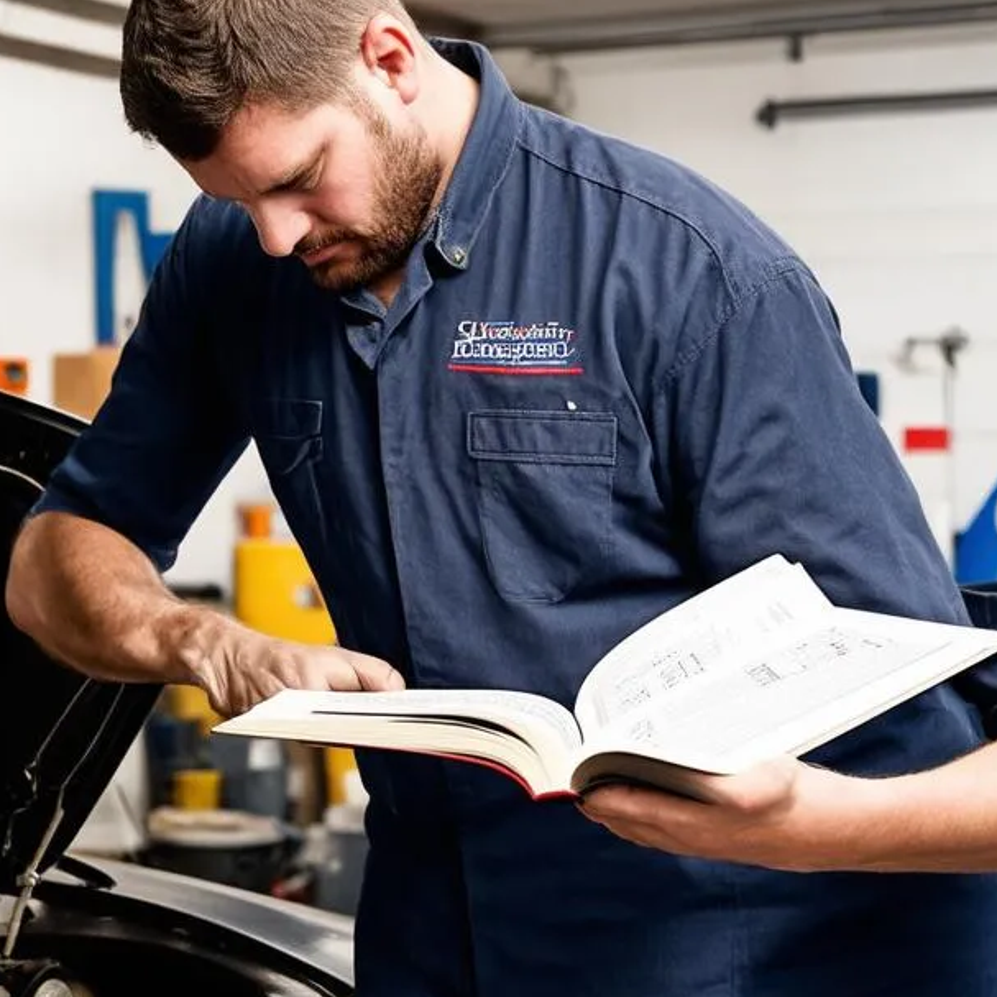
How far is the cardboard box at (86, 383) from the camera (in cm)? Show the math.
Edge pixels: (89, 348), (89, 421)
Real size ≈ 24.0 cm
Size in the image = 421 − 348 = 73 px
Focal length ≈ 2020 px
Depth = focal length × real size / size in the image = 2020 × 24.0 / 73 = 664.1 cm
